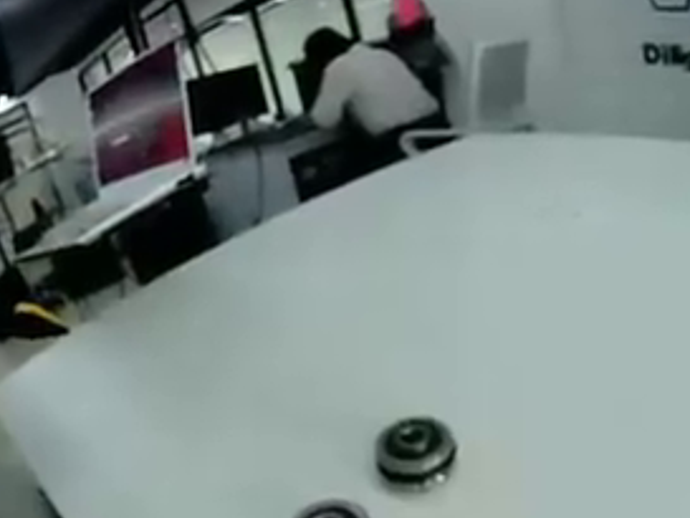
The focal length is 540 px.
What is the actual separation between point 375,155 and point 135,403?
199.4 centimetres

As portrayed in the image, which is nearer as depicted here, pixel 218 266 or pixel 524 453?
pixel 524 453

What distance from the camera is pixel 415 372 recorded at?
0.36 meters

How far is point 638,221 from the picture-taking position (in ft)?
1.81

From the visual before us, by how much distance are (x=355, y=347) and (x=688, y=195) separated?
522 millimetres

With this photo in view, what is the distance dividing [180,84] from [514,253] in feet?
1.96

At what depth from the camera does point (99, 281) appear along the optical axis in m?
3.67

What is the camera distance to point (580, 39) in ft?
7.29

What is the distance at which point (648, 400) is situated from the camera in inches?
10.76

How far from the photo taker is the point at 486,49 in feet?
5.76

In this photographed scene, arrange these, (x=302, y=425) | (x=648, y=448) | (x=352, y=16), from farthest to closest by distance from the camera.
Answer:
(x=352, y=16) → (x=302, y=425) → (x=648, y=448)

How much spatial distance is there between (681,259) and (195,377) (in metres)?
0.46

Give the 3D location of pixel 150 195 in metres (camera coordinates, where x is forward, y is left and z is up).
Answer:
(0.783, 0.295, 0.108)

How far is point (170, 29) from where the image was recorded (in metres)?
4.83

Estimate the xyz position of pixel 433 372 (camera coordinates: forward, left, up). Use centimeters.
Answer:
(35.2, -6.0, -7.6)

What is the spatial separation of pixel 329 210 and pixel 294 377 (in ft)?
1.59

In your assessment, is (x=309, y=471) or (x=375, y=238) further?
(x=375, y=238)

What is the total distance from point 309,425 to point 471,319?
0.16 m

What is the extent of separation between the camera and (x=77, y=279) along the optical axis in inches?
147.59

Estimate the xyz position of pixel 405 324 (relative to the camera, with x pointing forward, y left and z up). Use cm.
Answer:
(42.8, -4.9, -5.3)

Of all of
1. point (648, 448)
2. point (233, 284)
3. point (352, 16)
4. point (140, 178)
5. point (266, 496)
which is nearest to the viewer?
point (648, 448)

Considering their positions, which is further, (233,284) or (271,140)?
(271,140)

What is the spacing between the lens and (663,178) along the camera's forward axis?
0.70m
